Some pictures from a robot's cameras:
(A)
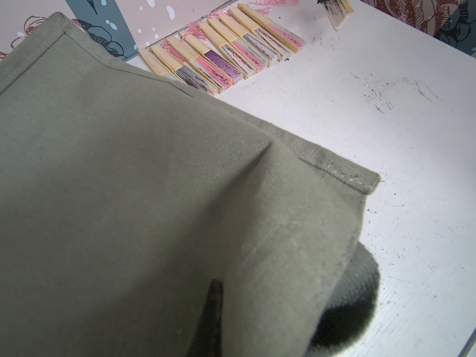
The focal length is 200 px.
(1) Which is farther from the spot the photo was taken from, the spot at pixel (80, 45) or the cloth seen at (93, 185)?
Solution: spot at pixel (80, 45)
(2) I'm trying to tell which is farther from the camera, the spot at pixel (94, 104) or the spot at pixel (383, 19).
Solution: spot at pixel (383, 19)
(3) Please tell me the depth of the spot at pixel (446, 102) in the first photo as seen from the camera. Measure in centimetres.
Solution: 40.7
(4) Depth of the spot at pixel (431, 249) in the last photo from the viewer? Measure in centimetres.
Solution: 30.2
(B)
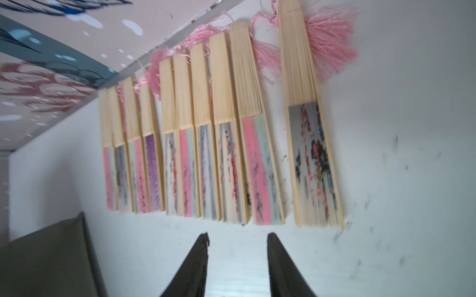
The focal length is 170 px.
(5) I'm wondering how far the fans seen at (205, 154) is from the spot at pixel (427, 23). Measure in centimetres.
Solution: 22.0
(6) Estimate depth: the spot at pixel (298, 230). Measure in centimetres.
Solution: 16.3
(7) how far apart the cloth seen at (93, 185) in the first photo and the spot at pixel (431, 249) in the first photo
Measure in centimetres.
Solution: 41.7
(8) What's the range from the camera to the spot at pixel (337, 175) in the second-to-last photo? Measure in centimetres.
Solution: 11.9
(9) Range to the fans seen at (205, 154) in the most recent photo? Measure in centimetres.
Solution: 20.0
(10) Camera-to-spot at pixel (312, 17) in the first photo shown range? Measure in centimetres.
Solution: 50.4
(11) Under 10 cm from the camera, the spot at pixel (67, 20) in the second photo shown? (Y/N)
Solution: N.
